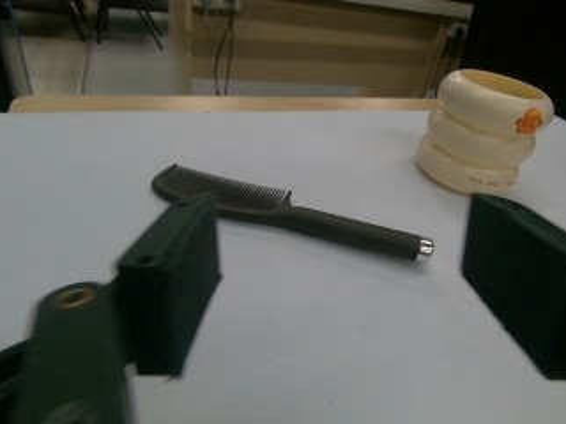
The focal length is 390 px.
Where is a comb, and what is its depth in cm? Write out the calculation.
Position in the image: (282, 207)
Endpoints: (155, 179), (433, 246)
Span in pixels = √((433 − 155)² + (246 − 179)²) = 286 px
Actual span ≈ 21.6 cm
Distance = focal length × actual span / span in pixels = 390 × 21.6 / 286 = 29.5 cm
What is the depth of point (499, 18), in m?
1.367
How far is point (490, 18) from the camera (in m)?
1.420
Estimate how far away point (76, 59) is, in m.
2.517
